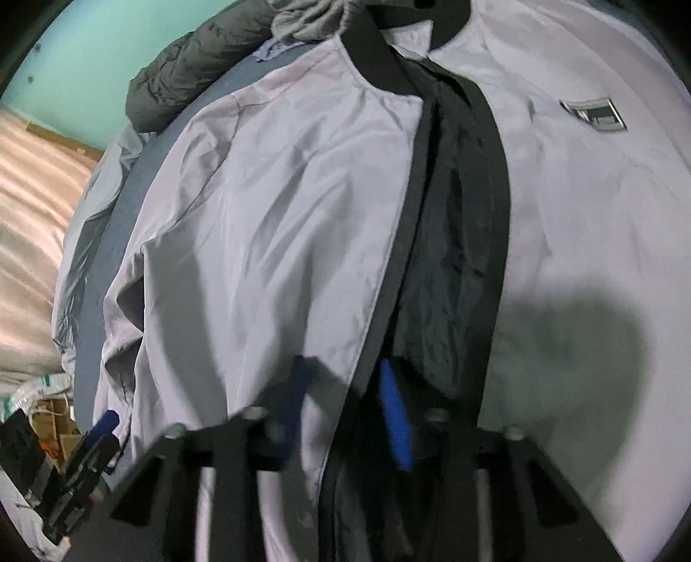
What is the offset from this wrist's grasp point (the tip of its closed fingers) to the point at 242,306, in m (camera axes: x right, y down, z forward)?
(-0.057, -0.031, 0.007)

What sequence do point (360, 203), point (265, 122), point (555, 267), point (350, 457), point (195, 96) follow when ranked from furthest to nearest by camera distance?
point (195, 96), point (265, 122), point (360, 203), point (350, 457), point (555, 267)

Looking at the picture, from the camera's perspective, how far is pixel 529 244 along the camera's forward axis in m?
0.078

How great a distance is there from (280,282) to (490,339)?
9.3 centimetres

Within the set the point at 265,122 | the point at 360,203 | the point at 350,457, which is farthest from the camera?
the point at 265,122

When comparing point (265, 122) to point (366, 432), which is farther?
point (265, 122)

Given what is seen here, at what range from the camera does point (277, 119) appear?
183 millimetres

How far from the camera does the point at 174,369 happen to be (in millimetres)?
134

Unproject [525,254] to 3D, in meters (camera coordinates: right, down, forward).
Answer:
(0.066, -0.015, 0.079)

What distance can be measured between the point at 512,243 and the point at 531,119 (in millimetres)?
73

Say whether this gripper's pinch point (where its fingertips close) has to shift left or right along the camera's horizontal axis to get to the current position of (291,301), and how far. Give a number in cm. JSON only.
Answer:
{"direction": "left", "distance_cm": 2.5}

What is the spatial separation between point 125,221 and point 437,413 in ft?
2.381

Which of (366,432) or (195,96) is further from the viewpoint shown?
(195,96)

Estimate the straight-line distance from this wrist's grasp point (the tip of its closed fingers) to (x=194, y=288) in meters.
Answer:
0.120

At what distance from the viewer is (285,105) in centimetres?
18.5

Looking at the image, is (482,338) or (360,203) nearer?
(482,338)

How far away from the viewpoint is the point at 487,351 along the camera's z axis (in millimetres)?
83

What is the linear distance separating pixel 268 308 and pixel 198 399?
0.076 meters

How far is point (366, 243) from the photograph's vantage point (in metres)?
0.112

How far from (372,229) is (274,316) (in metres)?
0.059

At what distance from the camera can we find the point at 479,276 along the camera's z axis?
3.40 inches

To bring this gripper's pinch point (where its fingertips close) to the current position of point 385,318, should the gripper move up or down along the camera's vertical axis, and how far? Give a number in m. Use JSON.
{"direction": "up", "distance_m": 0.028}

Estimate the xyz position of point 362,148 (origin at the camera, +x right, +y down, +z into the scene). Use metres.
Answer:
(0.009, -0.077, 0.124)

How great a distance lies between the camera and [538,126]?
0.080 m

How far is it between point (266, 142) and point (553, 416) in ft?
0.773

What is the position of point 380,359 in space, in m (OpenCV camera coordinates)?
(0.014, 0.026, 0.105)

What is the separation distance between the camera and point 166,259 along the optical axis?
16.7cm
